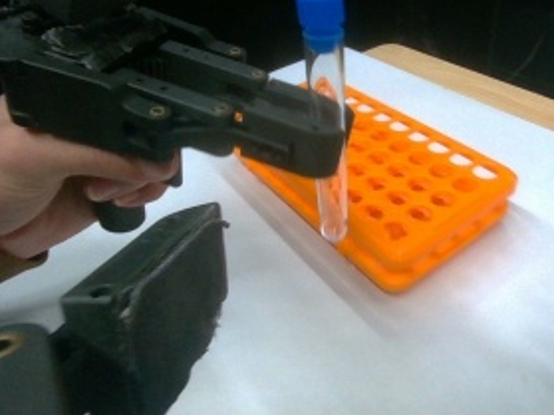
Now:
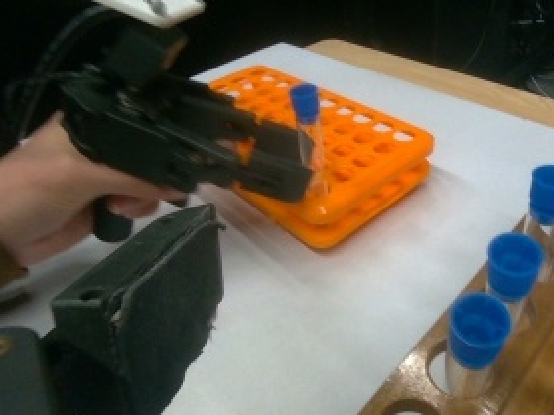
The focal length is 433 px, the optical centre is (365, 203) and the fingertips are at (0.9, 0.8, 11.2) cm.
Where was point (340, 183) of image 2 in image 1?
[419, 224]
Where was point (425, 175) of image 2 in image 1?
[503, 214]
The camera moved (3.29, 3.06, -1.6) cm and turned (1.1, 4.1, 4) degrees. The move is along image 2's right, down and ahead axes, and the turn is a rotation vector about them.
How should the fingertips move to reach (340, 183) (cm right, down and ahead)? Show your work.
In image 1: (419, 224)
Lens distortion: small
With the camera's turn undone = (419, 224) rotated by (-1.1, -4.1, -4) degrees = (389, 229)
Shift in x = 389 - 340 = 49 px
Pixels from centre = 389 - 365 = 24 px
Depth = (focal length * move right - pixels from centre * move ahead) / shift = (433 * 3.29 - 24 * (-1.6)) / 49 = (1424.57 - (-38.4)) / 49 = 1462.97 / 49 = 29.9 cm
Right of the camera = (x - centre x) * depth / focal length = (340 - 365) * 29.9 / 433 = -1.7 cm
Down from the camera = (y - centre y) * depth / focal length = (183 - 203) * 29.9 / 433 = -1.4 cm
From the fingertips = (right, down, depth) - fingertips = (-1.7, -1.4, 29.9) - (0.9, 0.8, 11.2) = (-2.6, -2.2, 18.7) cm
Between the fingers? no
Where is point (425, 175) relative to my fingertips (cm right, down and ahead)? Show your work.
In image 1: (503, 214)
Lens distortion: small
With the camera's turn undone = (503, 214) rotated by (-1.1, -4.1, -4) degrees = (470, 214)
Shift in x = 470 - 425 = 45 px
Pixels from centre = 470 - 365 = 105 px
Depth = (focal length * move right - pixels from centre * move ahead) / shift = (433 * 3.29 - 105 * (-1.6)) / 45 = (1424.57 - (-168)) / 45 = 1592.57 / 45 = 35.4 cm
Right of the camera = (x - centre x) * depth / focal length = (425 - 365) * 35.4 / 433 = 4.9 cm
Down from the camera = (y - centre y) * depth / focal length = (175 - 203) * 35.4 / 433 = -2.3 cm
From the fingertips = (right, down, depth) - fingertips = (4.9, -2.3, 35.4) - (0.9, 0.8, 11.2) = (4.0, -3.1, 24.2) cm
Between the fingers? no
